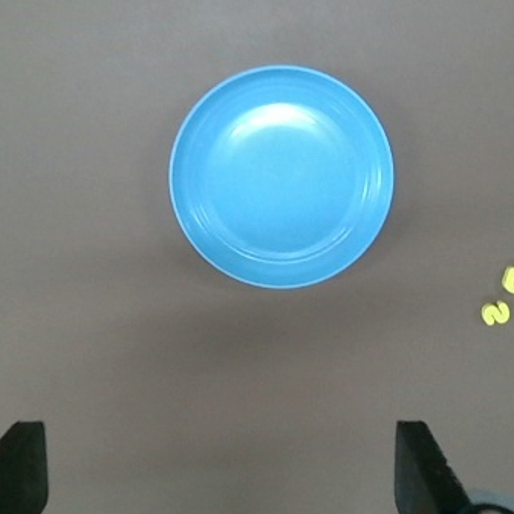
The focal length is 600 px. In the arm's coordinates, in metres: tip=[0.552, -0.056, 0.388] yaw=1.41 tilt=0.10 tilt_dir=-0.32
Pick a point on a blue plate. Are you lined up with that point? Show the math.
Blue plate: at (280, 158)
Spot straight below the gripper: (255, 198)
Error right in the image ≈ 0.024 m
Error up in the image ≈ 0.035 m
Image right, in the arm's axes = (cos(yaw), sin(yaw)) = (cos(1.41), sin(1.41)) = (0.160, 0.987)
Image up, in the arm's axes = (-sin(yaw), cos(yaw)) = (-0.987, 0.160)
Move = error right × image right + error up × image up = 0.024 × (0.160, 0.987) + 0.035 × (-0.987, 0.160) = (-0.031, 0.029) m
Target = tip + move = (0.552, -0.056) + (-0.031, 0.029) = (0.521, -0.027) m
Distance to move = √((-0.031)² + 0.029²) = 0.042 m
Lined up (within 0.02 m)? 0.042 ≥ 0.02, so no
